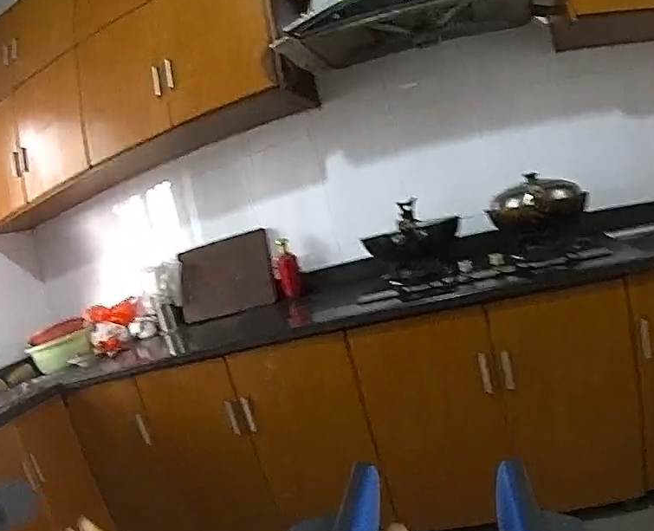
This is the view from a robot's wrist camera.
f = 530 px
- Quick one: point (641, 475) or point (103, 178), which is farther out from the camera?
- Point (103, 178).
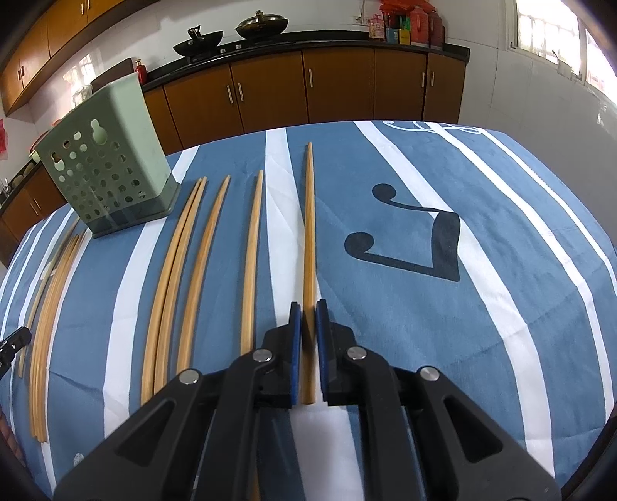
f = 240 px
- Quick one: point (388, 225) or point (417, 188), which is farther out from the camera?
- Point (417, 188).
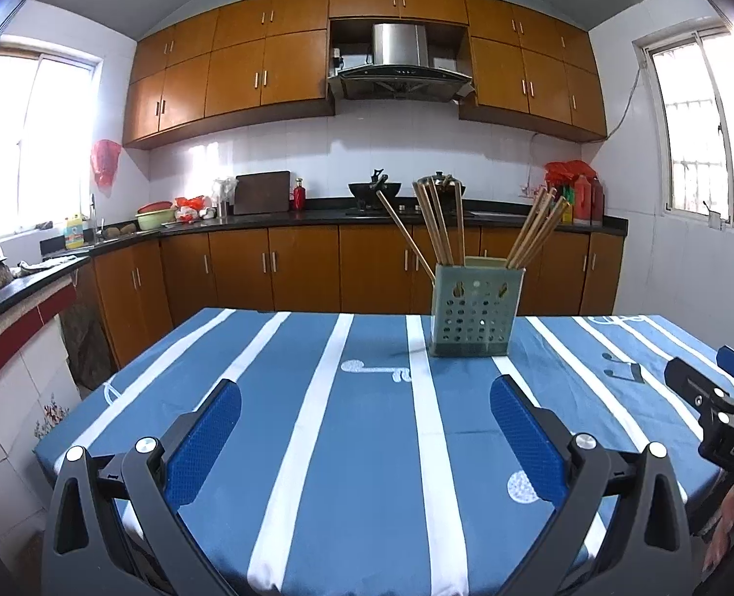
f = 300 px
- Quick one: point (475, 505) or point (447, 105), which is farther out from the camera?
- Point (447, 105).
